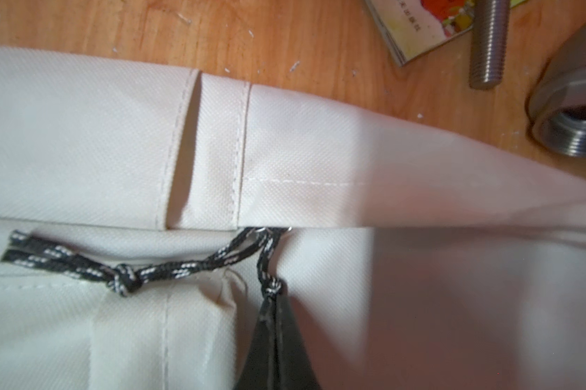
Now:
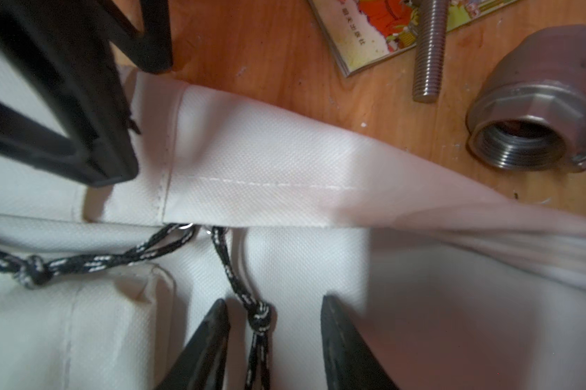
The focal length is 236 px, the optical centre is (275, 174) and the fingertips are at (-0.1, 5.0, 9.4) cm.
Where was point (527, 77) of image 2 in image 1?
out of view
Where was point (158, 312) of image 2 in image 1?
[238, 315]
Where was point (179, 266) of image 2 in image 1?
[248, 269]
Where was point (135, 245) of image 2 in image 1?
[216, 250]
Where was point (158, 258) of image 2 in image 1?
[238, 262]
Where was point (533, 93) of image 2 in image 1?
out of view
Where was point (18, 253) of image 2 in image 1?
[108, 263]
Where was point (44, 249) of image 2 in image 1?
[130, 258]
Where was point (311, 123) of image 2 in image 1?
[384, 119]
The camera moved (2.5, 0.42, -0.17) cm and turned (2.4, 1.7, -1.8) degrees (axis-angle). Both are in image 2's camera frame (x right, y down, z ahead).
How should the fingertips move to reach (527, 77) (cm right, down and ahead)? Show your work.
Match in image 1: out of view, so can't triangulate
Depth ≈ 10.9 cm
Right of the camera ≈ 11.7 cm
Down from the camera ≈ -4.2 cm
Offset = (right, down, depth) - fingertips = (11.7, -4.2, 10.9) - (-0.1, 5.0, 9.4) = (11.8, -9.2, 1.5) cm
Is that point where the fingertips would close? no
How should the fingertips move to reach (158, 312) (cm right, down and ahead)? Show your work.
Match in image 1: (238, 315)
Lens distortion: small
Without the rotation = (238, 315) rotated by (-2.4, -1.7, 1.8) degrees = (225, 328)
Parallax in x = 225 - 158 = 67 px
Pixels from centre = 225 - 275 = -50 px
Depth = (focal length × move right - pixels from centre × move ahead) / parallax = (236 × 2.5 - (-50) × (-0.17)) / 67 = (590 - 8.5) / 67 = 581.5 / 67 = 8.7 cm
Right of the camera ≈ -4.3 cm
Down from the camera ≈ 4.7 cm
Offset = (right, down, depth) - fingertips = (-4.3, 4.7, 8.7) - (-0.1, 5.0, 9.4) = (-4.2, -0.3, -0.7) cm
Is that point where the fingertips would close? maybe
